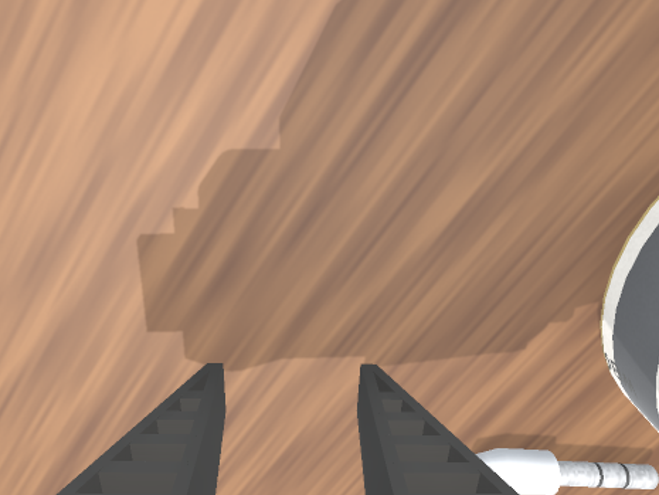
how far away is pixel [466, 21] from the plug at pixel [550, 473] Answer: Approx. 11.0 centimeters.
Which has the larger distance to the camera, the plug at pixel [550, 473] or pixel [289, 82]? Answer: The plug at pixel [550, 473].
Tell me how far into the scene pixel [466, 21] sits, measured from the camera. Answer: Approx. 10.9 centimeters.
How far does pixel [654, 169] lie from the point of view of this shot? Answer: Approx. 12.5 centimeters.
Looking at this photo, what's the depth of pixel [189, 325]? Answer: Approx. 12.9 centimeters.
